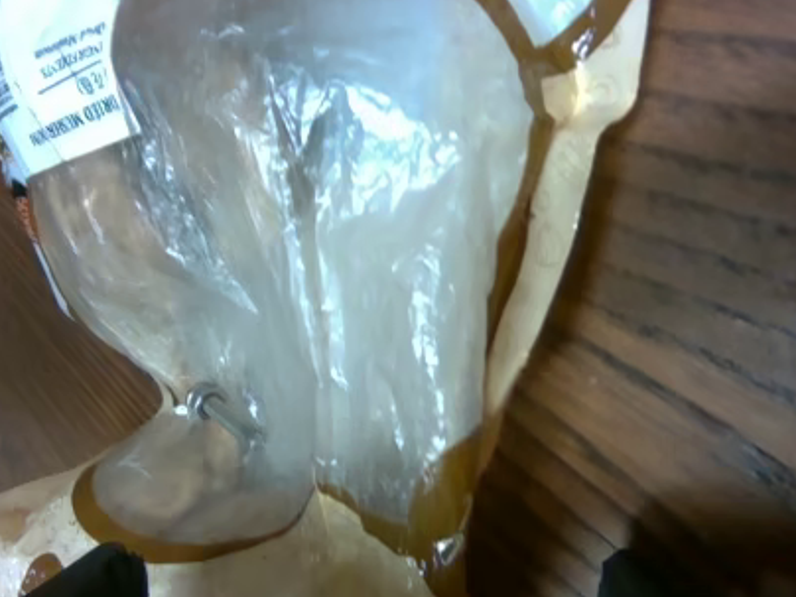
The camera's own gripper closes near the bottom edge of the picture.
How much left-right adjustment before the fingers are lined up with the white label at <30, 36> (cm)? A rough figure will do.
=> 6 left
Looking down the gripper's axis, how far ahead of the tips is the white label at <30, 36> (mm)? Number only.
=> 45
